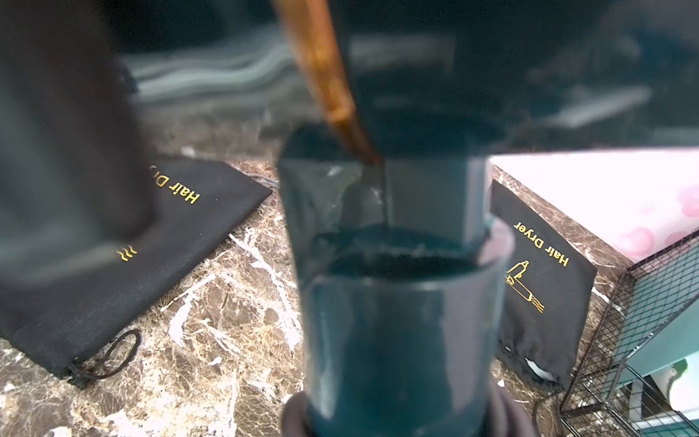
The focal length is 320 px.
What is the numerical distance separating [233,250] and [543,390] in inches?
15.38

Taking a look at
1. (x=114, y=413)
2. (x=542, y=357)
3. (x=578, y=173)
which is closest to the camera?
(x=114, y=413)

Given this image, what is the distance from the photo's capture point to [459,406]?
61 millimetres

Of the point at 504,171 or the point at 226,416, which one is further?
the point at 504,171

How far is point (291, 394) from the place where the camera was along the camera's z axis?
0.996 ft

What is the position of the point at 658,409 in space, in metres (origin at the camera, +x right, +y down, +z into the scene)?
(0.331, 0.191, 0.306)

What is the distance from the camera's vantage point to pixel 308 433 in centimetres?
6.6

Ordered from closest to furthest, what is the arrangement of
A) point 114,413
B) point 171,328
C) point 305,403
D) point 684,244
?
point 305,403 → point 114,413 → point 171,328 → point 684,244

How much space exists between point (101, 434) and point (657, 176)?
0.749 meters

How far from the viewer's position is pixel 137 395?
0.281 metres

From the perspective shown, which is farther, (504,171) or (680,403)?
(504,171)

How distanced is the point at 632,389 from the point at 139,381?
51.8 centimetres

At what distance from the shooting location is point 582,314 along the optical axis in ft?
1.341

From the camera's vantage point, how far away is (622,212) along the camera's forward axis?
1.721ft

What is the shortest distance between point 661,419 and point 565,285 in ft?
0.551

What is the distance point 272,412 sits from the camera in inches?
11.49

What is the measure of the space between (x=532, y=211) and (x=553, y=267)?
0.090 meters

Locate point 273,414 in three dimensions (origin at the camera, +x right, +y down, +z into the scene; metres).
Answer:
(-0.068, 0.167, 0.291)

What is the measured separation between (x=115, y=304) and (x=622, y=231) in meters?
0.745

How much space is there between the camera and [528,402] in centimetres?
34.2

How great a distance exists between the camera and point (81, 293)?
0.307 m

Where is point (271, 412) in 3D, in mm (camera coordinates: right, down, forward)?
(-70, 166, 292)

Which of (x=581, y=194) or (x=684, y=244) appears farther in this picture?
(x=581, y=194)
